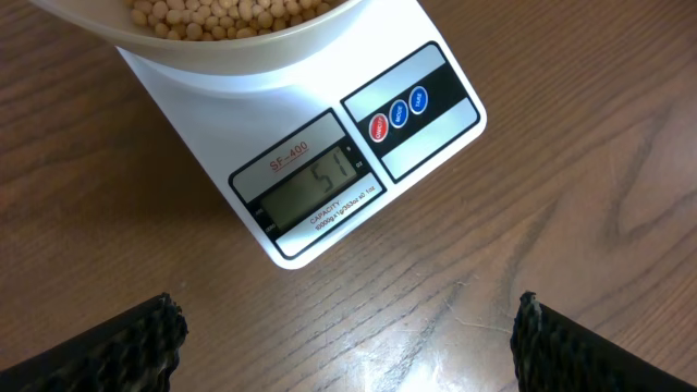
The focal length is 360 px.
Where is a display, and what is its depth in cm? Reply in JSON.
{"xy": [298, 196], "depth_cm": 19.0}
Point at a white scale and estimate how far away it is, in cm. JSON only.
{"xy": [316, 136], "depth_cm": 19.2}
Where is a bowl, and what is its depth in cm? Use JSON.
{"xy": [263, 53], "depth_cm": 12.0}
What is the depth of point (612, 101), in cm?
24.5
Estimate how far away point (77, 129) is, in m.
0.192
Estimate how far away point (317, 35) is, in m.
0.124
